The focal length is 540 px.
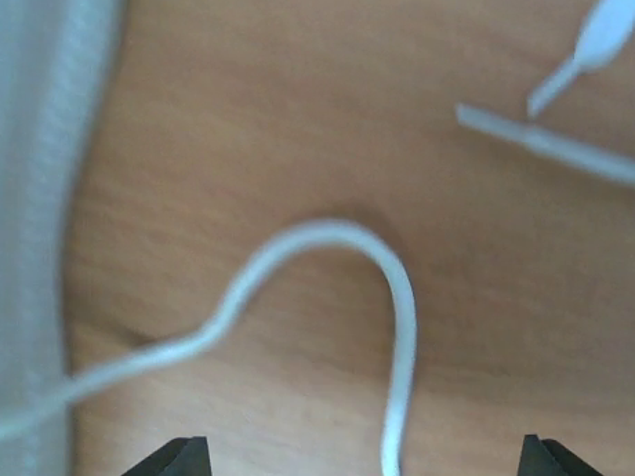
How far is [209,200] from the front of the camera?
15.5cm

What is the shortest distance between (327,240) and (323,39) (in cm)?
5.6

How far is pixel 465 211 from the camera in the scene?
146mm

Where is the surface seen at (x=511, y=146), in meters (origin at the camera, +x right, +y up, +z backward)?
(0.053, 0.025, -0.145)

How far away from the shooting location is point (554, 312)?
0.14 m

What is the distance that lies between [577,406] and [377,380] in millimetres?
55

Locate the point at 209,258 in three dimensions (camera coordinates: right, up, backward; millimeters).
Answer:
(-30, -6, -155)

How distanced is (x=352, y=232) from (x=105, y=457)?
0.10 m

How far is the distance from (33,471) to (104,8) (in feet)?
0.41

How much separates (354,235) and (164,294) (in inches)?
2.22

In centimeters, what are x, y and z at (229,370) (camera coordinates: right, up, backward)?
(-2.5, -3.7, -15.2)

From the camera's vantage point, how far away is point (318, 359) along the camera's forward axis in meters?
0.15

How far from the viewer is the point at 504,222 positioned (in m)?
0.14

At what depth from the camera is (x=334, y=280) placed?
5.89 inches

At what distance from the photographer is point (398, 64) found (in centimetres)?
15.0

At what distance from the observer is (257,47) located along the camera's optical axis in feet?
0.51

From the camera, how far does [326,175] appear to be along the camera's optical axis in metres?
0.15

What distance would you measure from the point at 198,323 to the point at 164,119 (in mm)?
58
